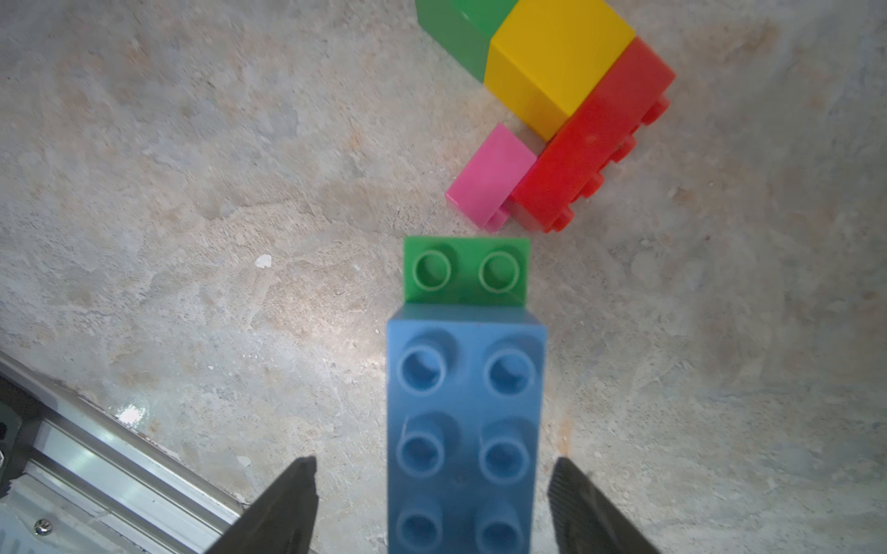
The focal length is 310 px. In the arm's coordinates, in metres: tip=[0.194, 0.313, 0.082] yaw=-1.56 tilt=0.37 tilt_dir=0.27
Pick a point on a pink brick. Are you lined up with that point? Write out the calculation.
Pink brick: at (497, 168)
Going straight down, the gripper lands at: (447, 379)
Error right in the image ≈ 0.020 m
Error up in the image ≈ 0.091 m
Image right, in the arm's axes = (cos(yaw), sin(yaw)) = (cos(-1.56), sin(-1.56)) = (0.011, -1.000)
Image up, in the arm's axes = (-sin(yaw), cos(yaw)) = (1.000, 0.011)
Move = error right × image right + error up × image up = 0.020 × (0.011, -1.000) + 0.091 × (1.000, 0.011) = (0.091, -0.019) m
Goal = tip + move = (0.194, 0.313) + (0.091, -0.019) = (0.285, 0.294) m
Length of the move = √(0.091² + (-0.019)²) = 0.093 m
Lined up (within 0.02 m)? 0.093 ≥ 0.02, so no
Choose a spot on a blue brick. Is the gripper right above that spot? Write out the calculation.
Blue brick: at (466, 354)
Going straight down, the gripper lands at: (447, 379)
Error right in the image ≈ 0.008 m
Error up in the image ≈ 0.042 m
Image right, in the arm's axes = (cos(yaw), sin(yaw)) = (cos(-1.56), sin(-1.56)) = (0.011, -1.000)
Image up, in the arm's axes = (-sin(yaw), cos(yaw)) = (1.000, 0.011)
Move = error right × image right + error up × image up = 0.008 × (0.011, -1.000) + 0.042 × (1.000, 0.011) = (0.042, -0.008) m
Goal = tip + move = (0.194, 0.313) + (0.042, -0.008) = (0.236, 0.305) m
Length of the move = √(0.042² + (-0.008)²) = 0.043 m
Lined up (within 0.02 m)? 0.043 ≥ 0.02, so no
